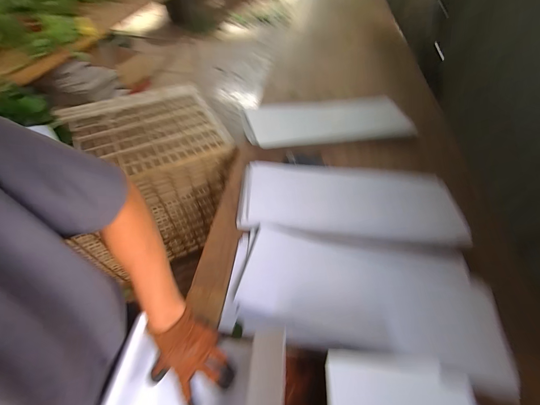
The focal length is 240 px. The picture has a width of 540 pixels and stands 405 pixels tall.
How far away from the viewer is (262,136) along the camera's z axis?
3.246 feet

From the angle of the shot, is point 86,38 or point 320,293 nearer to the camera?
point 320,293

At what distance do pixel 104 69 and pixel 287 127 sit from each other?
5.530 ft

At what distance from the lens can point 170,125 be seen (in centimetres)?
106.7

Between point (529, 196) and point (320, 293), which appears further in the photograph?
point (529, 196)

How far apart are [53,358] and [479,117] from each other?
4.984ft

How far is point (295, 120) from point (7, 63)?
5.803 feet

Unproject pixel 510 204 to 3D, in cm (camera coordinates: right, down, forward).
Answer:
(85.4, 0.6, 84.9)

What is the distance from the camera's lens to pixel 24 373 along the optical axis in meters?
0.193

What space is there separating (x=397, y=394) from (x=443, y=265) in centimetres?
41.6

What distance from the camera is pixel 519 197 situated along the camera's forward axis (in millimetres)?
837

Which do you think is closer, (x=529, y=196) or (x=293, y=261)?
(x=293, y=261)

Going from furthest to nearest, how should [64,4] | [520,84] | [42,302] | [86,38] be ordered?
[64,4]
[86,38]
[520,84]
[42,302]

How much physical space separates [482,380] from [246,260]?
564mm

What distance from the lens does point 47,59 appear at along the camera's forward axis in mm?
1441

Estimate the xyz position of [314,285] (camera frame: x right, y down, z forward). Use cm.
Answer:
(11.0, 20.6, 59.2)

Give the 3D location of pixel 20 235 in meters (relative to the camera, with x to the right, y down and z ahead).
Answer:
(-0.213, 0.028, 0.204)

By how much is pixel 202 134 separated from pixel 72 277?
873 mm

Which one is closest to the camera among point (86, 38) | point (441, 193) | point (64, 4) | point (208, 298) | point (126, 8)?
point (208, 298)

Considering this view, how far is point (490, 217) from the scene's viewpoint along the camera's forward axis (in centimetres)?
86.5

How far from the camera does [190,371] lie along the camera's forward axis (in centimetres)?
38.2

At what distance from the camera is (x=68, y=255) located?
0.823ft

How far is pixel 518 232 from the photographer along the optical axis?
0.775 meters
